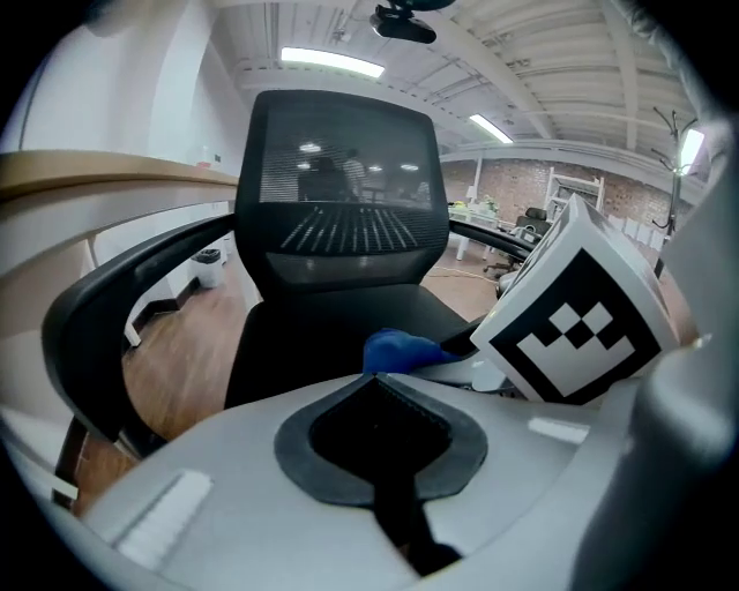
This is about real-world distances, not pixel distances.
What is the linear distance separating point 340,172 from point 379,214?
0.422 ft

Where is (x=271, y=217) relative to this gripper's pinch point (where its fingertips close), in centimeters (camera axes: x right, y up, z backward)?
(-19.8, 19.9, -18.3)

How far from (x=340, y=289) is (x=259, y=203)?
275mm

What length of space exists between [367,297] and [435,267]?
5.978 ft

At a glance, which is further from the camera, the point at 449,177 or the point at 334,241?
the point at 449,177

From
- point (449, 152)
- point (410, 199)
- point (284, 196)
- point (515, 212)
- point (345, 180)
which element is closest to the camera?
point (284, 196)

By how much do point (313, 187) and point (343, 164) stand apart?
8.9cm

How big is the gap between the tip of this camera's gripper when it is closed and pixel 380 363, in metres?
0.088

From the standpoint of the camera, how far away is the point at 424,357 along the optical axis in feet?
0.559

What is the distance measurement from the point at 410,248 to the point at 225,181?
0.563 metres

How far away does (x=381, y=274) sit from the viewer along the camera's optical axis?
469 millimetres

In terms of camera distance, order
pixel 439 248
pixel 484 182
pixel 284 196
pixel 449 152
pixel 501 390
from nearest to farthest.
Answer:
1. pixel 501 390
2. pixel 284 196
3. pixel 439 248
4. pixel 484 182
5. pixel 449 152

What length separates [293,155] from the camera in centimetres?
29.0

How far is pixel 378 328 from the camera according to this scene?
351mm

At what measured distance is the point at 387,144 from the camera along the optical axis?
1.155ft

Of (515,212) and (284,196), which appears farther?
(515,212)

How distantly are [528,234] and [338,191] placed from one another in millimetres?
2490

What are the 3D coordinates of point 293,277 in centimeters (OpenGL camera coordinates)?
(-17.8, 3.6, -38.2)

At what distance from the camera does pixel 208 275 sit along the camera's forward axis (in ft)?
3.848

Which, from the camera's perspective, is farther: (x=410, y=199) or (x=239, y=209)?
(x=410, y=199)

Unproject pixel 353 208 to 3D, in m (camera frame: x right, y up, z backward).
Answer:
(-0.038, 0.190, -0.364)

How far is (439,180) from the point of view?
396mm

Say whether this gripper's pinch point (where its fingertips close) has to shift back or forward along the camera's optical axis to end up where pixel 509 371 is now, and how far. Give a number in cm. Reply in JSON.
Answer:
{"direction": "back", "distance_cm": 4.9}

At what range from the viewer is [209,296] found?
44.14 inches

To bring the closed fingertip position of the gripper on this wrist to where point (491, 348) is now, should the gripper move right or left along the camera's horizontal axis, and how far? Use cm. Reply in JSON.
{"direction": "right", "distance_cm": 4.5}

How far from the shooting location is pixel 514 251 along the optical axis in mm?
275

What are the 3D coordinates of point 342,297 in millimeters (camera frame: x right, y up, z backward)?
(-72, -10, -436)
